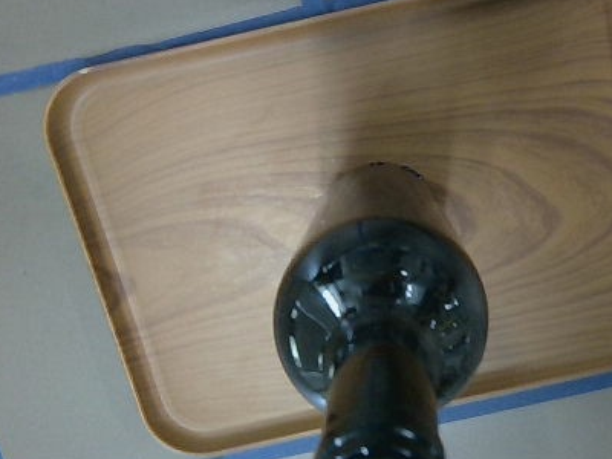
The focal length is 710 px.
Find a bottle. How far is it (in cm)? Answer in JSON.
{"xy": [380, 315], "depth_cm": 20.7}
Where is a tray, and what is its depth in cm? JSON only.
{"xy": [508, 86], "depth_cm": 37.2}
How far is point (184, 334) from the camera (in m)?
0.40
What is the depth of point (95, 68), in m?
0.35
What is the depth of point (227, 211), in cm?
38.2
